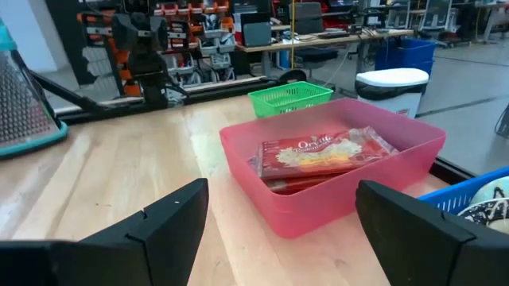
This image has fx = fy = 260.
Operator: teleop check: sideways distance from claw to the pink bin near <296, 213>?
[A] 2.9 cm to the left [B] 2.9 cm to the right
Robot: B
